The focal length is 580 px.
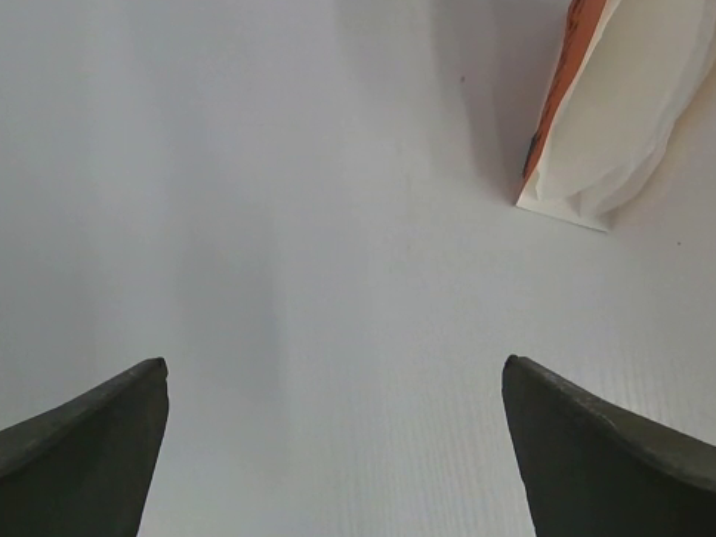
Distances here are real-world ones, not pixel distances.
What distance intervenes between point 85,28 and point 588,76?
28.1cm

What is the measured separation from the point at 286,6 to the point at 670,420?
1.030ft

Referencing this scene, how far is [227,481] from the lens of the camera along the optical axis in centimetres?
29.5

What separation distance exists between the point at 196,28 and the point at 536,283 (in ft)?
0.80

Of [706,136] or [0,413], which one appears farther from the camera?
[706,136]

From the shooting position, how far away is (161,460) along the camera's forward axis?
297 mm

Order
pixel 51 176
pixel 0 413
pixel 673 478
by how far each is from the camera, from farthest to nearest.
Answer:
pixel 51 176 > pixel 0 413 > pixel 673 478

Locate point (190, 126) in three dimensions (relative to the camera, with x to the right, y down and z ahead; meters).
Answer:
(-0.096, -0.081, 0.331)

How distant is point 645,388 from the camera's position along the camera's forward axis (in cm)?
30.4

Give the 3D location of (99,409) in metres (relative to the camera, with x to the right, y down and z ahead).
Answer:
(-0.048, 0.026, 0.105)

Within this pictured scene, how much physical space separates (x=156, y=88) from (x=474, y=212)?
0.641 feet

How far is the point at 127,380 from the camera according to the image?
0.404ft

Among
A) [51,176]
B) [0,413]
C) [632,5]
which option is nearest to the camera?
[632,5]

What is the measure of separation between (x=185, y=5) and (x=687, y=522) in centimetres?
36.2

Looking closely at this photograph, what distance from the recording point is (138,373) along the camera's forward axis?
0.13m

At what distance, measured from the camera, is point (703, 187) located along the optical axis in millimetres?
324

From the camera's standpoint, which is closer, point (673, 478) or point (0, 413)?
point (673, 478)

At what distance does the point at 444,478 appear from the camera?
0.29m

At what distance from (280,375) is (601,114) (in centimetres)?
20.1

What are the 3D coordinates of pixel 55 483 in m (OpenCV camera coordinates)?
(-0.048, 0.034, 0.088)

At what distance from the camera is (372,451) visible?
0.977ft

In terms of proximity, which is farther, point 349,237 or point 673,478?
point 349,237

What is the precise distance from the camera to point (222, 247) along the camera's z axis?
1.043 feet
